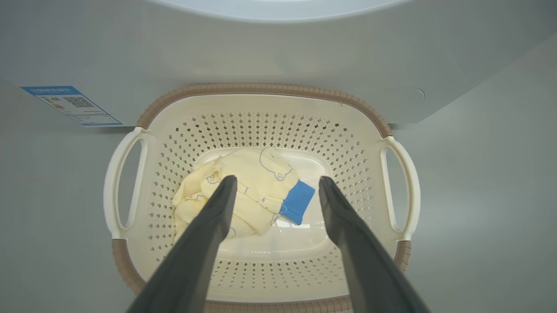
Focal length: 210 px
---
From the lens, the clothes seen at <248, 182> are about 312 mm away.
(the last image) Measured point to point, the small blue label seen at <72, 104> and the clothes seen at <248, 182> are 256 mm apart.
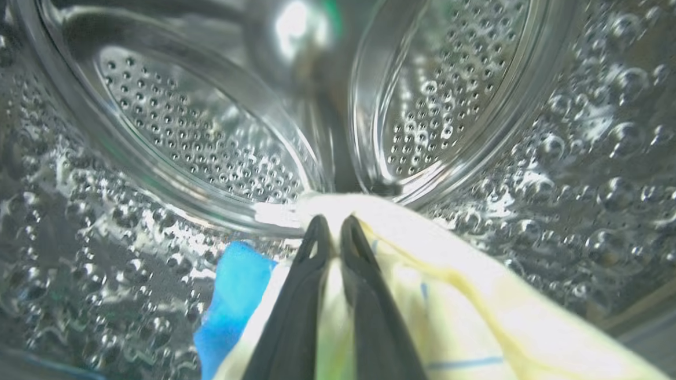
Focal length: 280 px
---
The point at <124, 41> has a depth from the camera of 261 mm.
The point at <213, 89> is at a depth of 301 mm.
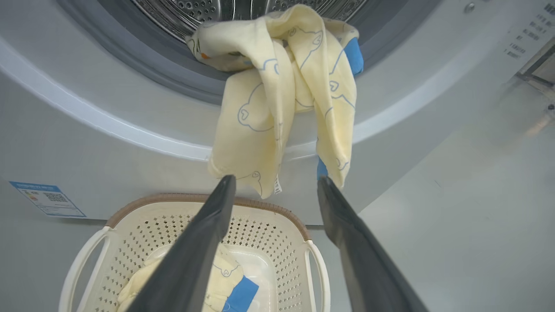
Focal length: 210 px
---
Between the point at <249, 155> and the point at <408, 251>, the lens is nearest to the point at <249, 155>.
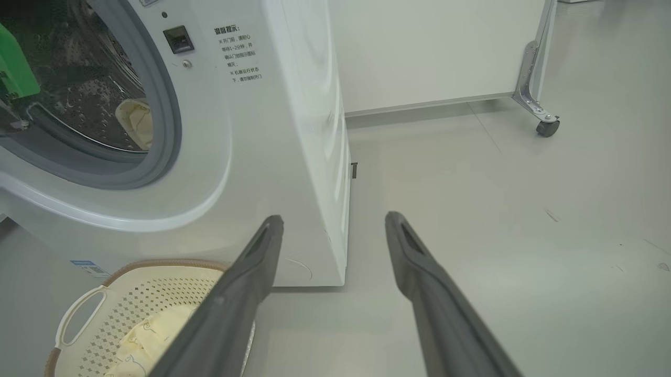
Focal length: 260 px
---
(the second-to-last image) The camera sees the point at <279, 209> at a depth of 343 mm.
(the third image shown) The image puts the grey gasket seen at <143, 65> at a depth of 187 mm.
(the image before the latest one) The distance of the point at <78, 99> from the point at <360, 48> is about 277 mm.
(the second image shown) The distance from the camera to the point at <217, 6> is 240 mm.
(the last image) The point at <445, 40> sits 724 mm from the camera.
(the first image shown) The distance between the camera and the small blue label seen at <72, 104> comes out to 267 mm.
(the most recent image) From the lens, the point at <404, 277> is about 84 mm away.
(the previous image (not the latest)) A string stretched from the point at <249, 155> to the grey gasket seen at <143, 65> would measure 129 mm.
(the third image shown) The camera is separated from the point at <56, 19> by 151 mm.
